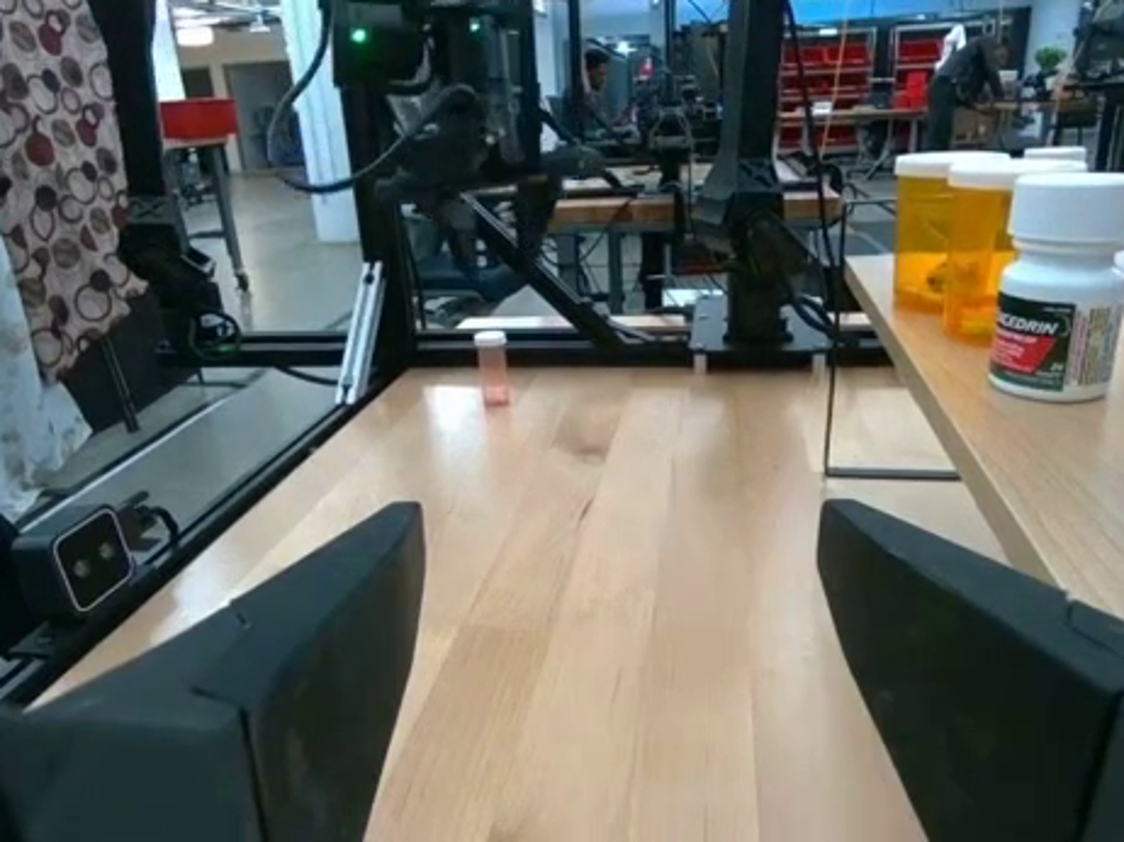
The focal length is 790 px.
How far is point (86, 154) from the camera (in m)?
2.663
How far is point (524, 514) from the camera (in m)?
0.508
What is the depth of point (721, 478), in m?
0.543
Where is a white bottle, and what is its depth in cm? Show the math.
Position in the image: (1071, 208)
Edges: (1047, 400), (1082, 174)
Apparent span = sqrt((1082 - 1047)**2 + (400 - 174)**2) = 229 px
Real span ~ 6.8 cm
Distance from the camera = focal length * real span / apparent span = 790 * 6.8 / 229 = 23.5 cm
